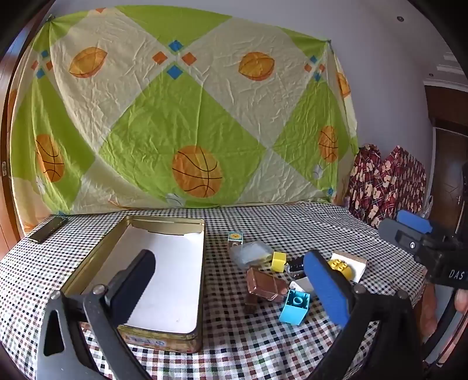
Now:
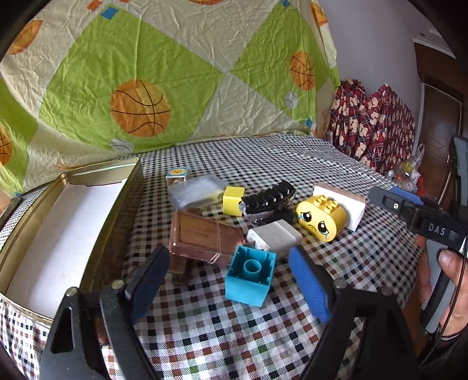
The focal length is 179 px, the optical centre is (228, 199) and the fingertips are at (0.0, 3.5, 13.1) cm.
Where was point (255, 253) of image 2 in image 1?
[298, 293]
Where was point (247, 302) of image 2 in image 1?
[290, 322]
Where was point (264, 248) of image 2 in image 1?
[302, 291]
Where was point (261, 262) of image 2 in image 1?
[302, 298]
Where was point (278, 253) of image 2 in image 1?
[310, 294]
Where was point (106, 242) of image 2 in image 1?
[202, 284]
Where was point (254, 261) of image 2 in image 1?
[298, 297]
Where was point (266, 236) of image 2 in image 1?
[301, 285]
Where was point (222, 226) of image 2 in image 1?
[275, 279]
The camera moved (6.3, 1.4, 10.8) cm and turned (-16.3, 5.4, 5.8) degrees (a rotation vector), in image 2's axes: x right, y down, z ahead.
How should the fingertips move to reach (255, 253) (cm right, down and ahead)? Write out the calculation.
Match in image 1: (298, 293)
Lens distortion: too large to triangulate
Depth by eye ≈ 13.4 cm
Right of the camera ≈ 2.1 cm
Down from the camera ≈ 4.2 cm
Offset = (right, down, depth) − fingertips = (2.1, 4.2, 13.4) − (0.0, 3.5, 13.1) = (2.1, 0.7, 0.3) cm
Would closing now pinch that exact spot? maybe
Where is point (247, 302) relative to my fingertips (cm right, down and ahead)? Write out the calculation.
Match in image 1: (290, 322)
Lens distortion: too large to triangulate
Depth by eye ≈ 12.8 cm
Right of the camera ≈ 1.5 cm
Down from the camera ≈ 8.4 cm
Offset = (right, down, depth) − fingertips = (1.5, 8.4, 12.8) − (0.0, 3.5, 13.1) = (1.5, 4.9, -0.3) cm
Would closing now pinch that exact spot? no
